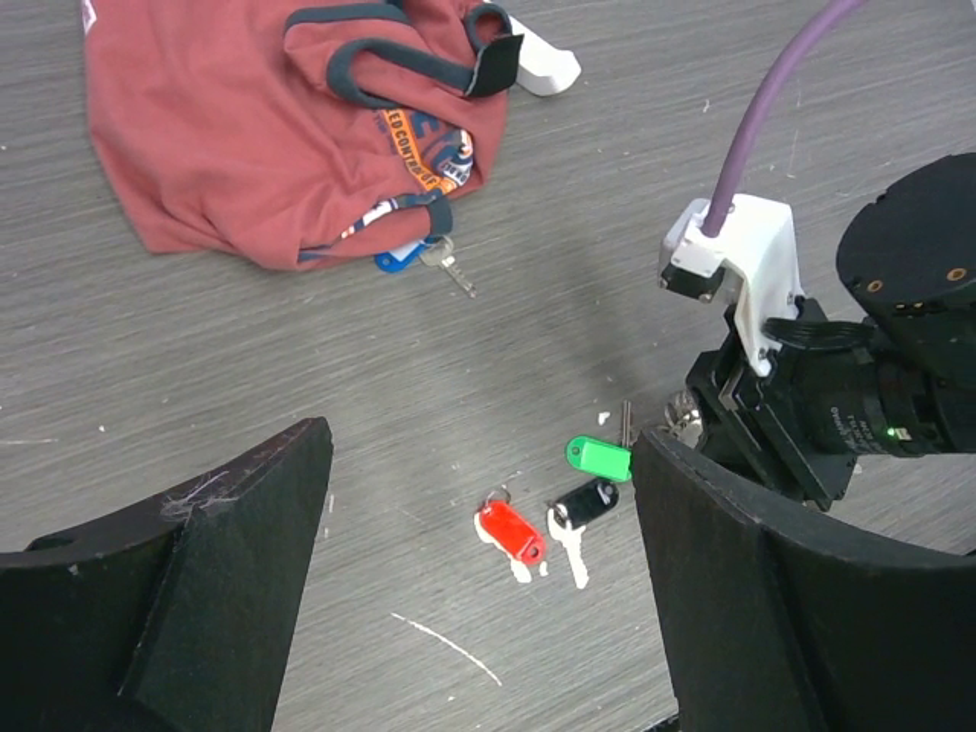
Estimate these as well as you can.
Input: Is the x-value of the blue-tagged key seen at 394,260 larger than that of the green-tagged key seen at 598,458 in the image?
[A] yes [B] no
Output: [B]
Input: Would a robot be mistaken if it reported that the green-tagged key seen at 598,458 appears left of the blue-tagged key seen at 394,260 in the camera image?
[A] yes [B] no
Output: [A]
